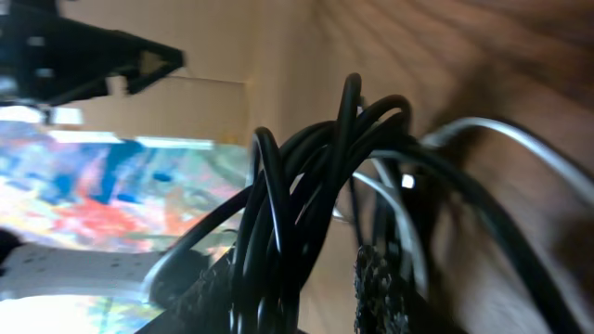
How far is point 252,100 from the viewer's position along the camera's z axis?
80.5cm

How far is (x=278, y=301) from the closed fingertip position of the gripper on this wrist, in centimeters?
1.3

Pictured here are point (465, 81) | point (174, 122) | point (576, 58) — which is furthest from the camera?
point (174, 122)

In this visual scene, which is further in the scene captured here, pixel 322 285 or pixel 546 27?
pixel 322 285

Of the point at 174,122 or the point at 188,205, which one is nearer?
the point at 174,122

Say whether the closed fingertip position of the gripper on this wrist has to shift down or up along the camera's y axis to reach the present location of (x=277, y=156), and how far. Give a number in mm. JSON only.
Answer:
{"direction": "up", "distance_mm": 38}

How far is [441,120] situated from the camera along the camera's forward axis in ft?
0.428

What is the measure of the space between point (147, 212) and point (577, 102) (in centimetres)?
122.2

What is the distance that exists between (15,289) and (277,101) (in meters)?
0.430

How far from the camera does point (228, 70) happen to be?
0.870 m

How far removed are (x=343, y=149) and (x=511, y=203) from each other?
58 mm

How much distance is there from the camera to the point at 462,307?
0.115 metres

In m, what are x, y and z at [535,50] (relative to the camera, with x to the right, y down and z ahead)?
(0.075, -0.036, 0.093)

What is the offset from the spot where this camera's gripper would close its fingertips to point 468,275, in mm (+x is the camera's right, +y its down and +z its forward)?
(66, 7, 19)

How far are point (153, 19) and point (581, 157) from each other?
0.891 meters

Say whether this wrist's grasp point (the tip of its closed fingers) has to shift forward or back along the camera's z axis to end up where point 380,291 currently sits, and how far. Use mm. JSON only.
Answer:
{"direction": "back", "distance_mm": 25}

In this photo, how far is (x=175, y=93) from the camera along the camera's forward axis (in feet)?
2.880

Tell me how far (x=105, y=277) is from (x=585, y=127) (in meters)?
0.513

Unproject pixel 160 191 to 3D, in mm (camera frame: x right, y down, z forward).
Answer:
(-478, 93, 1071)

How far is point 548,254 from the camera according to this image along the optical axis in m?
0.087

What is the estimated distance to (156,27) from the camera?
773 mm

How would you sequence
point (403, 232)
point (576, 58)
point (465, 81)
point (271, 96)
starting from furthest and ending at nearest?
point (271, 96) → point (403, 232) → point (465, 81) → point (576, 58)

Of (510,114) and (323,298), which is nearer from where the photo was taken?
(510,114)

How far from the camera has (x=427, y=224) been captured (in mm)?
136

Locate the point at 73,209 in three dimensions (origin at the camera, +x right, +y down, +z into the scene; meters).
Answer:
(-0.773, 0.153, 1.046)

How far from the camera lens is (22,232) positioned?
105.3cm

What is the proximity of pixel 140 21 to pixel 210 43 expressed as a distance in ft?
0.575
